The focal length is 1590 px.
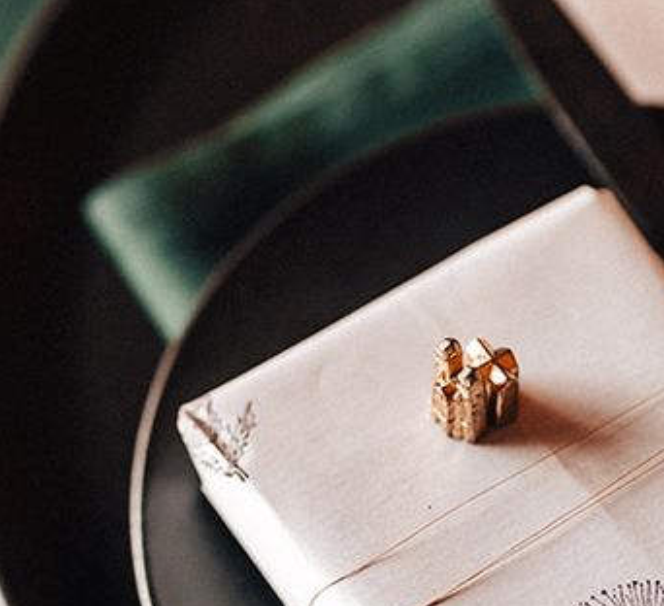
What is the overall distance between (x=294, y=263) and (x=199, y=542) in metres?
0.09

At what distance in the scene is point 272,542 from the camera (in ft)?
1.19

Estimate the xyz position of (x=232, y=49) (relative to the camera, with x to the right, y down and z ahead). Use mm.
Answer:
(-34, -86, 539)

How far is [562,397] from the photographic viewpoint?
373 millimetres

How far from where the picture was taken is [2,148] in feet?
1.67

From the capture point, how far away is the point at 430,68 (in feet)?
1.66

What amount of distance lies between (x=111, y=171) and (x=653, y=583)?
24 centimetres

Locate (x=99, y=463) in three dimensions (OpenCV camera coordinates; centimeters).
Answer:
(-7, 5, 45)

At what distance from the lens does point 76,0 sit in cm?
54

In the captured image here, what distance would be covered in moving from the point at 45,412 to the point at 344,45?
17cm

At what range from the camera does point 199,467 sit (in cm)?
38

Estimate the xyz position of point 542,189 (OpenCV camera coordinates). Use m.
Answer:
(0.06, -0.03, 0.45)

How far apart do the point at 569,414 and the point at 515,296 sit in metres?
0.04

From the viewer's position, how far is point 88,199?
19.8 inches

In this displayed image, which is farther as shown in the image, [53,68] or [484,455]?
[53,68]

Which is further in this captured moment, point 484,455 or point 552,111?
point 552,111

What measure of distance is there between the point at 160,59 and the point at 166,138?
31 mm

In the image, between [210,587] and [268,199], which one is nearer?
[210,587]

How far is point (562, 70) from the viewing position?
469mm

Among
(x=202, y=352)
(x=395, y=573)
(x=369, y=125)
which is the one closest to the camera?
(x=395, y=573)

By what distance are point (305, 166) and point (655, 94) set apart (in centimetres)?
11

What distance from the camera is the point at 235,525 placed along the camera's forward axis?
0.38 metres

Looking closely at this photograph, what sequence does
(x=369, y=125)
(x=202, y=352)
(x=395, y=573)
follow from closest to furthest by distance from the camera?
(x=395, y=573), (x=202, y=352), (x=369, y=125)
